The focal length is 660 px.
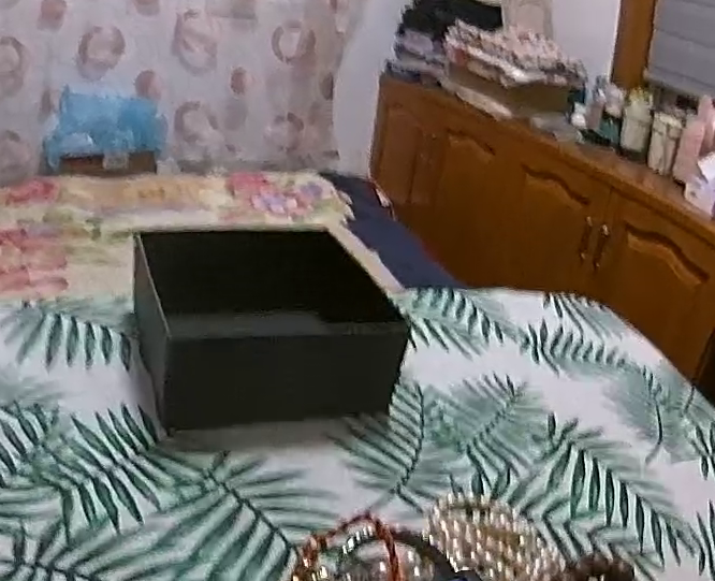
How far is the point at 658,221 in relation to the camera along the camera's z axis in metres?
1.385

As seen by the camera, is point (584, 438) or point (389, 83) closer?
point (584, 438)

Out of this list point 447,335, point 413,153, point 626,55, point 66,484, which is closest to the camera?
point 66,484

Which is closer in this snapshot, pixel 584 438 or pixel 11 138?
pixel 584 438

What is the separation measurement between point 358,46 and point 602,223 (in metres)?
1.183

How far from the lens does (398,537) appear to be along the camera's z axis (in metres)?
0.266

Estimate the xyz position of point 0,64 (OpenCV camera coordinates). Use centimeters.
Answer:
(-105.4, -75.4, 177.4)

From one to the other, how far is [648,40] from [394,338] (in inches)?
77.53

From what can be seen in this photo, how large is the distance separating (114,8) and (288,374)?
1961 mm

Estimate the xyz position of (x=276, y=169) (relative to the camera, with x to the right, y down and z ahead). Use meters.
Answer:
(-0.266, -0.420, 2.259)

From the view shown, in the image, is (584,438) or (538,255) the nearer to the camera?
(584,438)

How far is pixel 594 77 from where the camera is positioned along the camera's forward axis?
1.994 metres

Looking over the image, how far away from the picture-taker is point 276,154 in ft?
7.355

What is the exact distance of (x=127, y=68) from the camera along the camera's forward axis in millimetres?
1986

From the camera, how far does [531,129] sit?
69.68 inches

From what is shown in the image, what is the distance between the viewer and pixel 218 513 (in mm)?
272

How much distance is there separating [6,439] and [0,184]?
196.0cm

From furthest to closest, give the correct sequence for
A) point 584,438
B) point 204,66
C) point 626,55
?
point 204,66 > point 626,55 > point 584,438

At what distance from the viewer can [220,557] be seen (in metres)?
0.251

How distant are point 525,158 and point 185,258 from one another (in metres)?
1.522

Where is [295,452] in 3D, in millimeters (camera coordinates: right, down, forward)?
(-30, 80, 320)

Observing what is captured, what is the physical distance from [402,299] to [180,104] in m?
1.826

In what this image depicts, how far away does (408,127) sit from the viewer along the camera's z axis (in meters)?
2.260
